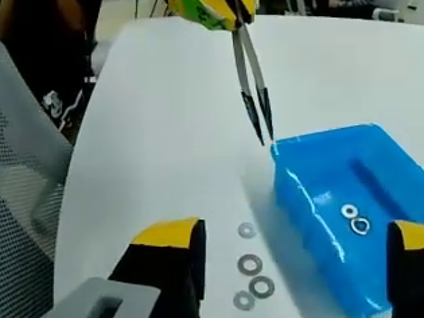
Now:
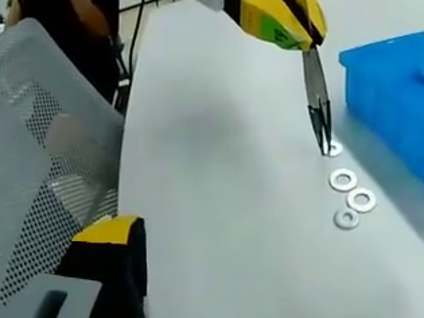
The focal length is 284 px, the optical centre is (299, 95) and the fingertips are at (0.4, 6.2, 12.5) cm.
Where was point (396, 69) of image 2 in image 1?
[330, 160]
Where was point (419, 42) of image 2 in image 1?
[361, 135]
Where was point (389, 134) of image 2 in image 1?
[303, 229]
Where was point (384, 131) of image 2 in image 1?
[299, 225]
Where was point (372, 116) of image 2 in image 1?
[291, 208]
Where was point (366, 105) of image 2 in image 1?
[287, 199]
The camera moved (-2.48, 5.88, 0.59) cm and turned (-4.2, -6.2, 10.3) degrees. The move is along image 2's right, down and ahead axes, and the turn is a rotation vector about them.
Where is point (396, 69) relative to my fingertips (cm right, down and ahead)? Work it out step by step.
Match in image 1: (330, 160)
Lens distortion: small
With the camera's turn undone = (330, 160) rotated by (4.2, 6.2, -10.3) degrees = (370, 130)
Disparity in y = 130 - 69 = 61 px
Pixels from centre = 130 - 95 = 35 px
Depth = (focal length * move down - pixels from centre * move ahead) / disparity = (284 * 5.88 - 35 * 0.59) / 61 = (1669.92 - 20.65) / 61 = 1649.27 / 61 = 27.0 cm
Right of the camera ≈ 9.6 cm
Down from the camera ≈ -2.6 cm
Offset = (right, down, depth) - fingertips = (9.6, -2.6, 27.0) - (0.4, 6.2, 12.5) = (9.2, -8.8, 14.5) cm
Is that point where the fingertips would close? no
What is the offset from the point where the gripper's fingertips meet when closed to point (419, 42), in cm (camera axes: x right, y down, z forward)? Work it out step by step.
Match in image 1: (361, 135)
Lens distortion: too large to triangulate
Estimated depth ≈ 27.5 cm
Right of the camera ≈ 12.5 cm
Down from the camera ≈ -5.5 cm
Offset = (right, down, depth) - fingertips = (12.5, -5.5, 27.5) - (0.4, 6.2, 12.5) = (12.1, -11.7, 15.0) cm
Is that point where the fingertips would close? no
